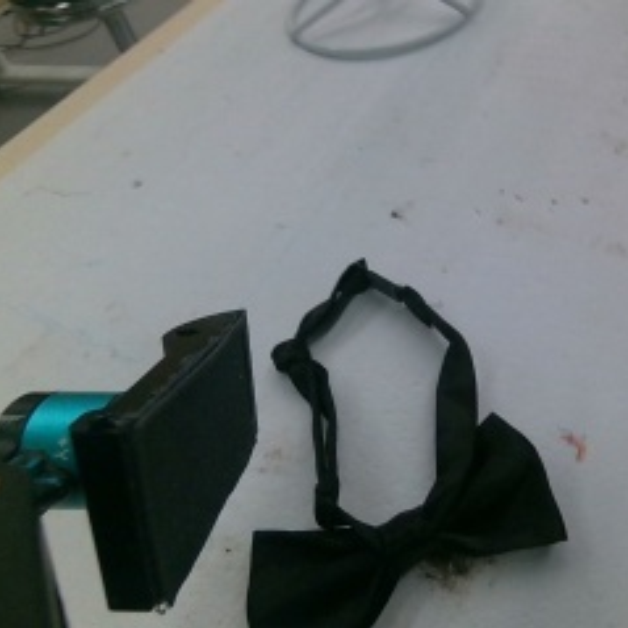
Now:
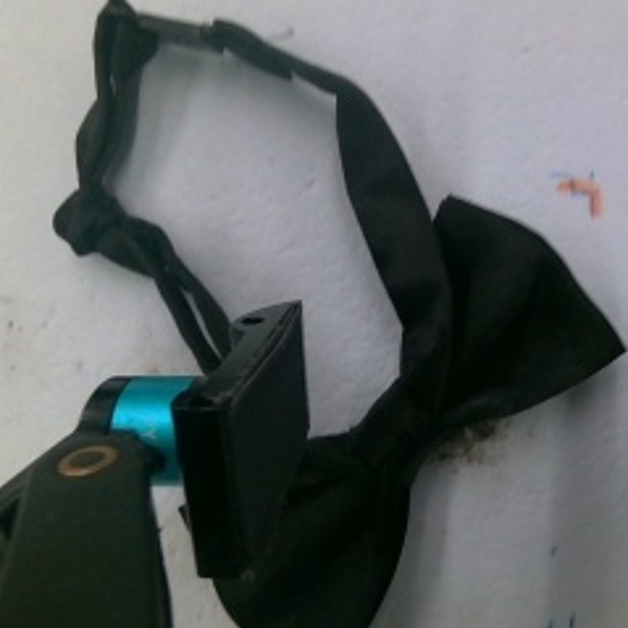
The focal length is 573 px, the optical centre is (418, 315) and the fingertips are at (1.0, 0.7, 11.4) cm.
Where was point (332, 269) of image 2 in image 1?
[409, 434]
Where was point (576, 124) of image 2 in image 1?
[584, 405]
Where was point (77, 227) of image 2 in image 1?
[283, 357]
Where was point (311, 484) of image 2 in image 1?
[339, 546]
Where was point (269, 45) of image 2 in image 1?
[427, 307]
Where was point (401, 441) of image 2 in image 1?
[408, 534]
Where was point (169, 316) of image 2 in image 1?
[311, 434]
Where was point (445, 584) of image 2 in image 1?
out of view
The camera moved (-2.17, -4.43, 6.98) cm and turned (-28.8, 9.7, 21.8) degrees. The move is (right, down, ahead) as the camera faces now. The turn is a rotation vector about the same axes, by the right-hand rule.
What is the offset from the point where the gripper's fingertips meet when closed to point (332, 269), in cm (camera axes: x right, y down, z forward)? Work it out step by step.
Match in image 1: (409, 434)
Lens distortion: small
With the camera's turn undone = (409, 434) rotated by (28.8, -9.7, -21.8) degrees = (300, 159)
Disparity in y = 159 - 269 = -110 px
Pixels from centre = 159 - 315 = -156 px
Depth = (focal length * move down - pixels from centre * move ahead) / disparity = (573 * (-4.43) - (-156) * 6.98) / (-110) = (-2538.39 - (-1088.88)) / (-110) = -1449.51 / (-110) = 13.2 cm
Right of the camera = (x - centre x) * depth / focal length = (332 - 418) * 13.2 / 573 = -2.0 cm
Down from the camera = (y - centre y) * depth / focal length = (269 - 315) * 13.2 / 573 = -1.1 cm
Offset = (right, down, depth) - fingertips = (-2.0, -1.1, 13.2) - (1.0, 0.7, 11.4) = (-3.0, -1.8, 1.8) cm
If I closed now, would that point be between the fingertips? no
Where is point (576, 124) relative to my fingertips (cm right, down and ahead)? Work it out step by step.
Match in image 1: (584, 405)
Lens distortion: small
With the camera's turn undone = (584, 405) rotated by (28.8, -9.7, -21.8) degrees = (457, 62)
Disparity in x = 457 - 576 = -119 px
Pixels from centre = 457 - 418 = 39 px
Depth = (focal length * move right - pixels from centre * move ahead) / disparity = (573 * (-2.17) - 39 * 6.98) / (-119) = (-1243.41 - 272.22) / (-119) = -1515.63 / (-119) = 12.7 cm
Right of the camera = (x - centre x) * depth / focal length = (576 - 418) * 12.7 / 573 = 3.5 cm
Down from the camera = (y - centre y) * depth / focal length = (124 - 315) * 12.7 / 573 = -4.2 cm
Offset = (right, down, depth) - fingertips = (3.5, -4.2, 12.7) - (1.0, 0.7, 11.4) = (2.5, -4.9, 1.3) cm
If I closed now, would that point be between the fingertips? no
